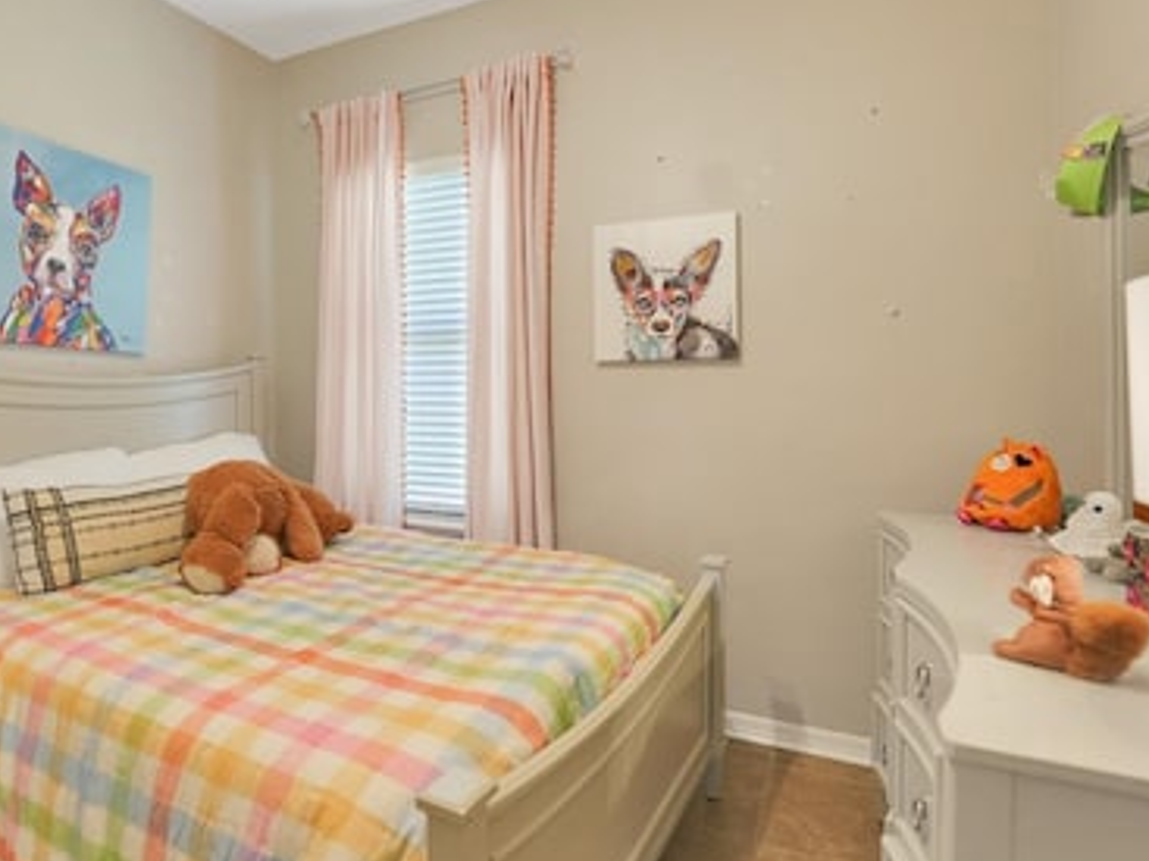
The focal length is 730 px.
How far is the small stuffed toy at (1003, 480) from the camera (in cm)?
187.7
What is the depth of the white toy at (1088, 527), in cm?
149.2
